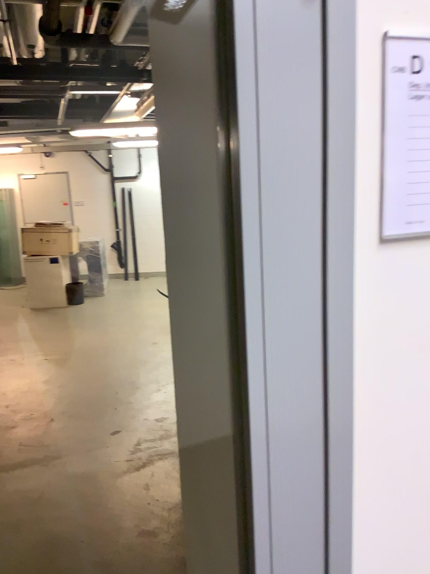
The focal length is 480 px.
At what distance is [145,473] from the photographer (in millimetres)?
3123

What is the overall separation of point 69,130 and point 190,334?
67.6 inches

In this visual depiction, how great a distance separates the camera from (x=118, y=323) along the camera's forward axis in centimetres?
268

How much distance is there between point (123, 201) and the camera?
2586 mm

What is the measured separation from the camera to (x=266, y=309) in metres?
0.51

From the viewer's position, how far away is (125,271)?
2.66m

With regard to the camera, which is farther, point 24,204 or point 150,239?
point 150,239

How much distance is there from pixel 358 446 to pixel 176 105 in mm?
779

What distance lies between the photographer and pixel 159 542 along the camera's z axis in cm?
260

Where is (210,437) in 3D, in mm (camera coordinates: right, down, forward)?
(-8, 351, 1070)

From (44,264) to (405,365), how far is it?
65 centimetres

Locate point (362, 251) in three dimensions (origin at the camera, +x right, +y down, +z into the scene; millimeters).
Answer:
(168, -33, 539)

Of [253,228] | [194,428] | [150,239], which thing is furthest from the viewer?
[150,239]

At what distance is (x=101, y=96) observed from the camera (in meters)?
2.46

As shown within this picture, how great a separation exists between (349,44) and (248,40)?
111mm

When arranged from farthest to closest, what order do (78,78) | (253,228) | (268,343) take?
(78,78)
(268,343)
(253,228)

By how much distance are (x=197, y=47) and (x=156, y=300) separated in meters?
1.98

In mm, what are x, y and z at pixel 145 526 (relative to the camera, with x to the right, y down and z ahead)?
(-388, 1392, 2699)

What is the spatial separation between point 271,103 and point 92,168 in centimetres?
220

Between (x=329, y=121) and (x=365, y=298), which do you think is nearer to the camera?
(x=329, y=121)

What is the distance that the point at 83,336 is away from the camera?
102 inches

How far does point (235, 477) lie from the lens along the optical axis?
0.71 meters

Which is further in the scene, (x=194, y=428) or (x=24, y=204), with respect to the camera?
(x=194, y=428)
